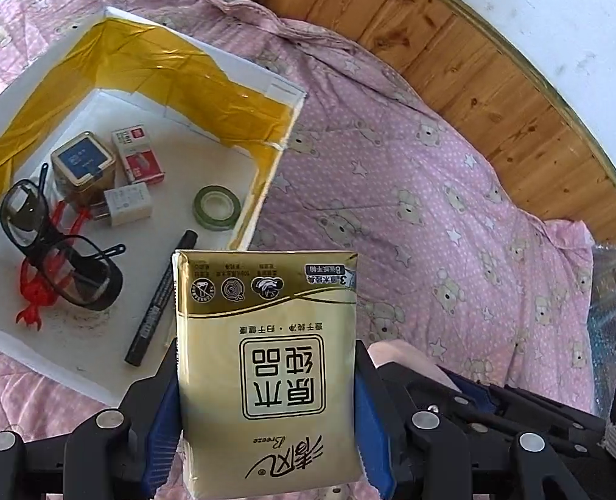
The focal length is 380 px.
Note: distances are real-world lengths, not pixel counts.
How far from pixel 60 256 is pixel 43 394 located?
11.8 cm

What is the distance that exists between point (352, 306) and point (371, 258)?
344 mm

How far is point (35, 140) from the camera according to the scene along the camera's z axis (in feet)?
0.89

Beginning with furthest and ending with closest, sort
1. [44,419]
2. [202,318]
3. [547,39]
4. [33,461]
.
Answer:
[547,39], [44,419], [202,318], [33,461]

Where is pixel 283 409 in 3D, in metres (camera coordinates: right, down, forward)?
(-0.006, 0.044, 0.096)

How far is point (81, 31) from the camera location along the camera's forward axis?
253mm

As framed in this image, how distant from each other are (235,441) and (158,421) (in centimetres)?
2.6

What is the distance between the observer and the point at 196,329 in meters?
0.09

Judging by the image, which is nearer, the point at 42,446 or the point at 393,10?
the point at 42,446

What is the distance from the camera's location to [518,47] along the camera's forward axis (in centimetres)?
45.6

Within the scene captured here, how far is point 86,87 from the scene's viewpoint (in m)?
0.33

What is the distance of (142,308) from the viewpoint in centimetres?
29.9

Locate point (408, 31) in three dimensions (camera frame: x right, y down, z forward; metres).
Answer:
(0.166, -0.340, 0.500)

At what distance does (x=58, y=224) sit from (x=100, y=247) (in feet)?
0.15

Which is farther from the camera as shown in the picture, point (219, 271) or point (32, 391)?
point (32, 391)

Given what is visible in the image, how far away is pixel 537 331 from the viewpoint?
55.7 centimetres

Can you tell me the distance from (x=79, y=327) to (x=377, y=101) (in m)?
0.52

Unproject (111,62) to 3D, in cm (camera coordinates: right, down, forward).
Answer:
(-20.8, -20.6, 32.7)

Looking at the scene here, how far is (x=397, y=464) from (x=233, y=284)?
6.2cm

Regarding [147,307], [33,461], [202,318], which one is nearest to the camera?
[33,461]

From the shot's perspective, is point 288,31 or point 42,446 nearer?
point 42,446

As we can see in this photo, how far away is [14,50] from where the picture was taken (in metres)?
0.31

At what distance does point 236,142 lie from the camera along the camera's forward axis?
40.6 cm
